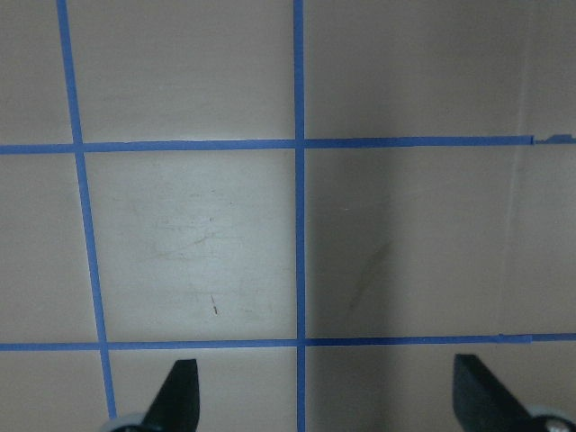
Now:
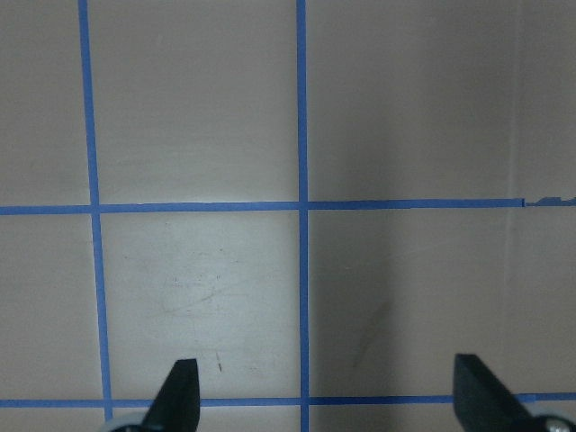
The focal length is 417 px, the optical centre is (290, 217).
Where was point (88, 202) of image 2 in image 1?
[71, 141]
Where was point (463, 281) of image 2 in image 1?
[464, 222]
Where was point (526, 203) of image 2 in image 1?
[536, 141]
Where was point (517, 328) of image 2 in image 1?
[518, 270]
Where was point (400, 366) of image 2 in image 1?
[397, 308]
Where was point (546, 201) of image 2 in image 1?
[556, 138]
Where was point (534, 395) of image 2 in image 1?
[530, 336]
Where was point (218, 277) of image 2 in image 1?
[211, 219]
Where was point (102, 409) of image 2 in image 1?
[97, 351]
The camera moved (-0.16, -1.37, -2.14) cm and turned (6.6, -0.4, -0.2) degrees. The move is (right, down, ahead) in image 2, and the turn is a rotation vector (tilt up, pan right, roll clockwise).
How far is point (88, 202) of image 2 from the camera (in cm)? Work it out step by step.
Same point in image 1: (71, 141)
Lens distortion: small
With the camera's turn undone = (71, 141) rotated by (-6.6, 0.4, 0.2) degrees = (78, 189)
Disparity in y = 189 − 202 = -13 px
Pixels from centre = 189 − 217 = -28 px
Depth = (focal length × move down − pixels from centre × move ahead) ÷ disparity = (417 × (-1.37) − (-28) × (-2.14)) ÷ (-13) = (-571.29 − 59.92) ÷ (-13) = -631.21 ÷ (-13) = 48.6 cm
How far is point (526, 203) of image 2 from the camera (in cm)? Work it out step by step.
Same point in image 1: (536, 141)
Lens distortion: small
With the camera's turn undone = (536, 141) rotated by (-6.6, 0.4, 0.2) degrees = (537, 190)
Disparity in y = 190 − 203 = -13 px
Pixels from centre = 190 − 217 = -27 px
Depth = (focal length × move down − pixels from centre × move ahead) ÷ disparity = (417 × (-1.37) − (-27) × (-2.14)) ÷ (-13) = (-571.29 − 57.78) ÷ (-13) = -629.07 ÷ (-13) = 48.4 cm
